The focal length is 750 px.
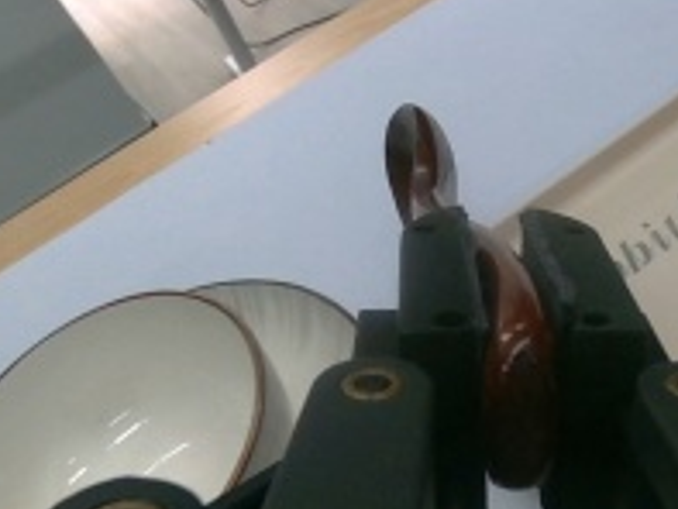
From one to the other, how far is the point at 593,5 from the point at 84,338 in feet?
1.109

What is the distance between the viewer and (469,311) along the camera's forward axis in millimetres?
86

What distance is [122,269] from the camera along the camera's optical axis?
42.7 cm

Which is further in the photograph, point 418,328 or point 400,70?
point 400,70

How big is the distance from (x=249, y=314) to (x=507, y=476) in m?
0.245

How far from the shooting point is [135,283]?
41.3cm

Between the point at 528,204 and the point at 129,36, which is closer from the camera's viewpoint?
the point at 528,204

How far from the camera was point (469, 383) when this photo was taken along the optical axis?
8.3cm

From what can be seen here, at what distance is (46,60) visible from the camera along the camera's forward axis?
180.8 centimetres

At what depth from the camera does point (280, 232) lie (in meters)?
0.397

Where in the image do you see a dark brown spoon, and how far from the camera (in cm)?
(497, 345), 8.8 cm

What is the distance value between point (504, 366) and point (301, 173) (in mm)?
347

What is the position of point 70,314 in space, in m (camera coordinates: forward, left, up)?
(0.416, 0.139, -0.032)

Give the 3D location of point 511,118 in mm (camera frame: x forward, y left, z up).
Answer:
(388, -91, 71)

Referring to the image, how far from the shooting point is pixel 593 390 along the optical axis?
0.082 meters

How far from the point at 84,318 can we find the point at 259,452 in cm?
10.0

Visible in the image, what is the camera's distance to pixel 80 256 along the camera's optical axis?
45.4 cm

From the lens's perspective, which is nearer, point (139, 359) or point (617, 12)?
point (139, 359)
